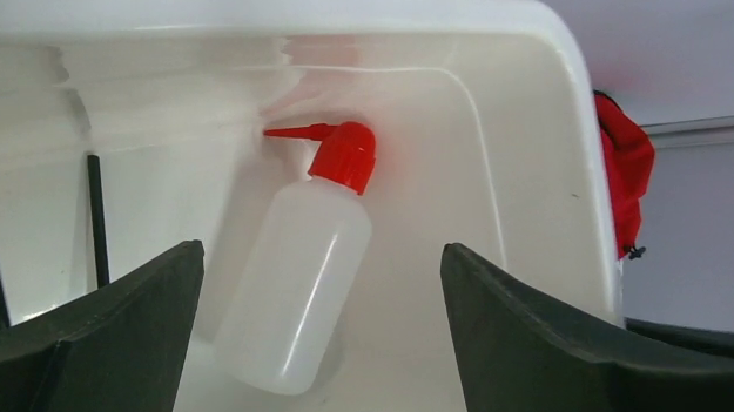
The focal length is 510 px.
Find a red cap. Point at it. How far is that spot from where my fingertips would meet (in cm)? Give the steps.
Where the fingertips would meet: at (322, 250), depth ≈ 14.9 cm
Red cap: at (343, 163), depth ≈ 29.7 cm
Forward = object depth - fingertip depth = 29.7 - 14.9 = 14.8 cm
Right of the fingertips ≈ 1.0 cm
Down from the fingertips ≈ -3.2 cm
Distance = √(forward² + right² + down²) = √(14.8² + 1.0² + (-3.2)²) = 15.2 cm
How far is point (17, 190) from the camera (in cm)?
23.9
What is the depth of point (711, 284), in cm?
62.5
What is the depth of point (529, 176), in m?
0.247
